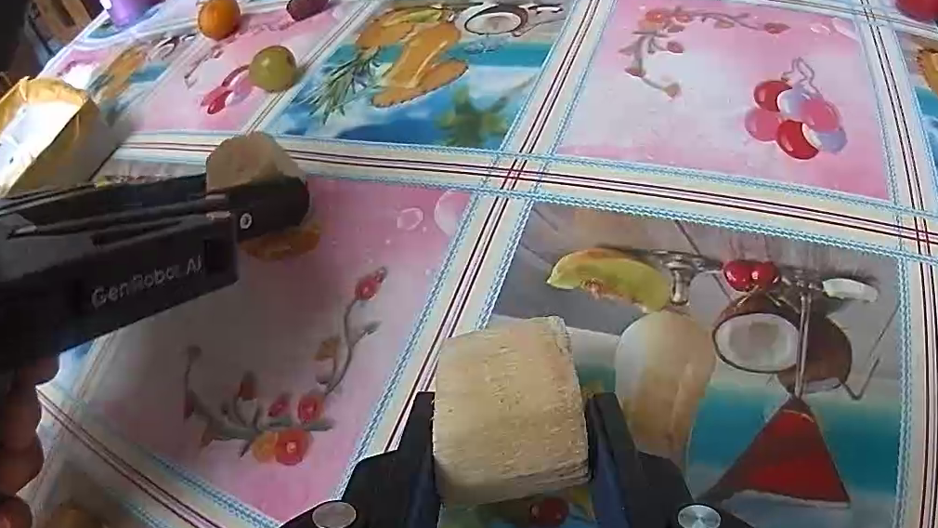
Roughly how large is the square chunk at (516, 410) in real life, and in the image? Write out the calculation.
Physical size: about 2.9 cm
Edge pixels: (433, 415), (584, 406)
Apparent size = sqrt((584 - 433)^2 + (415 - 406)^2) = 151 px
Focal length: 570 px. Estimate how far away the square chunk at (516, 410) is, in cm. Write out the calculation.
Distance = focal length * physical size / apparent size = 570 * 2.9 / 151 = 10.9 cm
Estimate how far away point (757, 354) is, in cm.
14.4
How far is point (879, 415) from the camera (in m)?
0.125
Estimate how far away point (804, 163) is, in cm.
18.0
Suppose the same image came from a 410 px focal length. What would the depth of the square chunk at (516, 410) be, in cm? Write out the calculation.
Distance = focal length * physical size / apparent size = 410 * 2.9 / 151 = 7.9 cm
